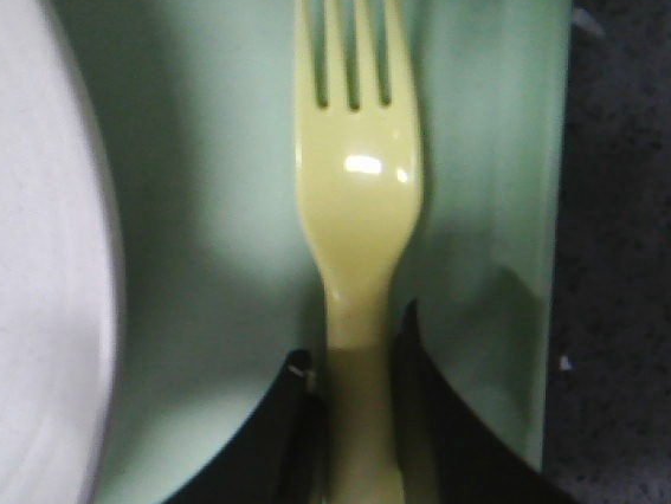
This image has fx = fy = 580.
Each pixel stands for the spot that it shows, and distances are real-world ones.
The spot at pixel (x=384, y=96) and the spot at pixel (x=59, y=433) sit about 4 in from each other.
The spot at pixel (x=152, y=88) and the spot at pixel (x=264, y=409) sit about 3 in from each other.
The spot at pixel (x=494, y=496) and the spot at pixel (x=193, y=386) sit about 3 in from each other.
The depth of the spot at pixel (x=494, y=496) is 3 in.
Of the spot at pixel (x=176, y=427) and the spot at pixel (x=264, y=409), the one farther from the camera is the spot at pixel (x=176, y=427).
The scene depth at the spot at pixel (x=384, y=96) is 4 in.
